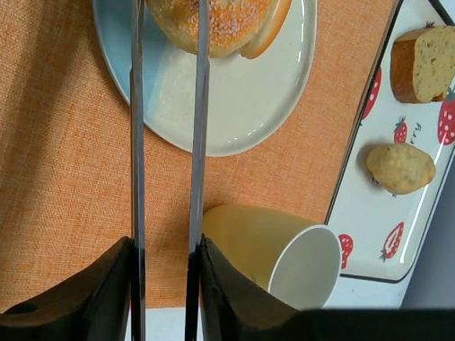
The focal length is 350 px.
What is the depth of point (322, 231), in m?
0.251
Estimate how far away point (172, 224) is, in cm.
29.5
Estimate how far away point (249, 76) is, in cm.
29.5
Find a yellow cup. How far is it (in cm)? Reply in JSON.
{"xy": [258, 231], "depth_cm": 25.1}
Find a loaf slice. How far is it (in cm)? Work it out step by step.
Pixel: (426, 55)
Edges: (427, 28), (427, 102)
Size in the image = 102 - 28 = 74 px
True size ≈ 8.7 cm
Distance from the camera = focal length * true size / size in the image = 350 * 8.7 / 74 = 41.1 cm
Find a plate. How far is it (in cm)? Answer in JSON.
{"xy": [255, 93], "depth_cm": 30.3}
